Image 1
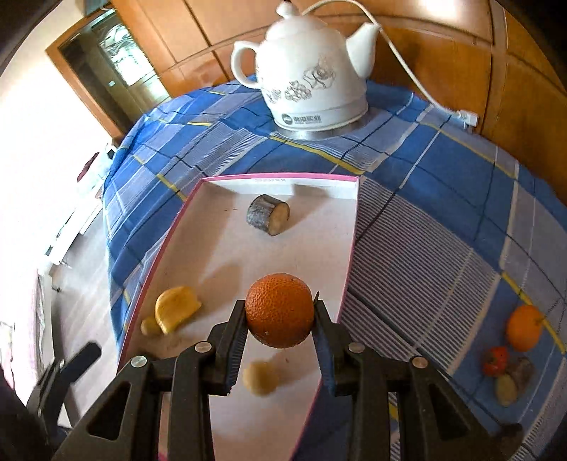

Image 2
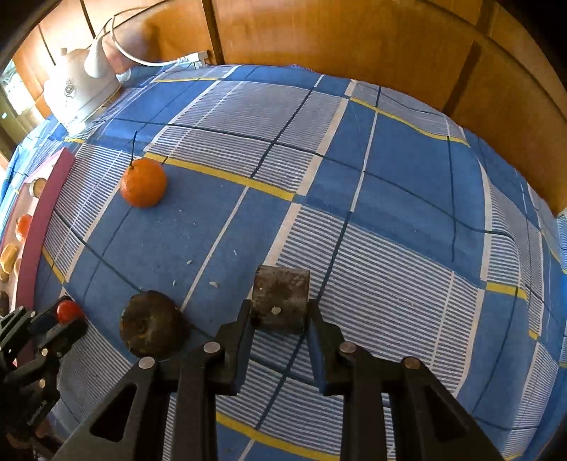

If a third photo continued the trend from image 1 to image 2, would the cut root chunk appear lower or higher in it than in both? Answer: lower
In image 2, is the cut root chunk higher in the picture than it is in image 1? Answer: no
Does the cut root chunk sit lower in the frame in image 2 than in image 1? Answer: yes
